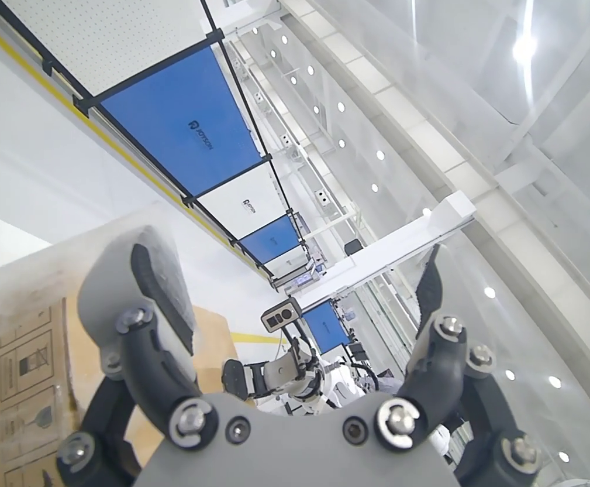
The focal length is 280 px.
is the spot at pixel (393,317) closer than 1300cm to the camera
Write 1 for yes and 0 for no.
1

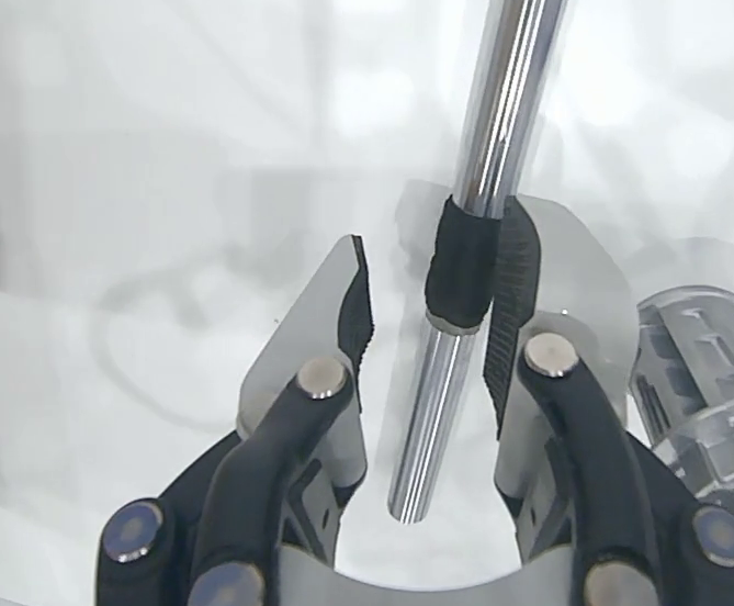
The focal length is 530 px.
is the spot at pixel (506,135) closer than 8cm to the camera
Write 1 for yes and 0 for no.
0

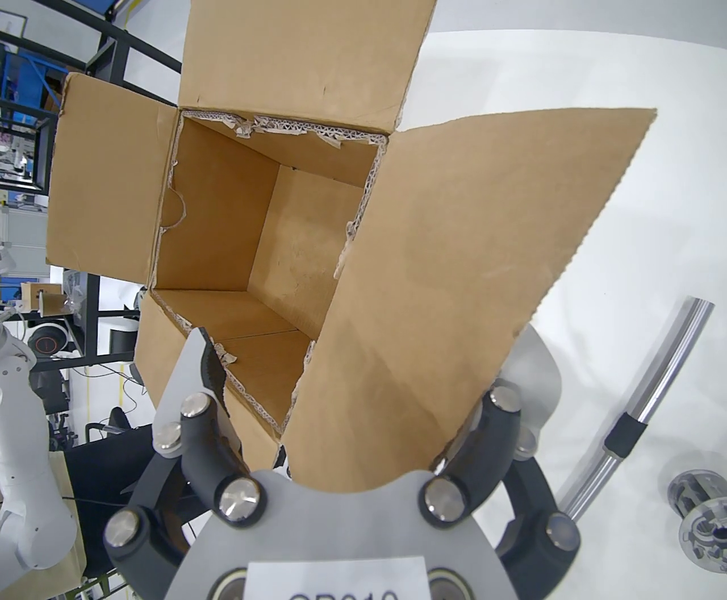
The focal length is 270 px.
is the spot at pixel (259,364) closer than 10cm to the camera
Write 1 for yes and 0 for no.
0

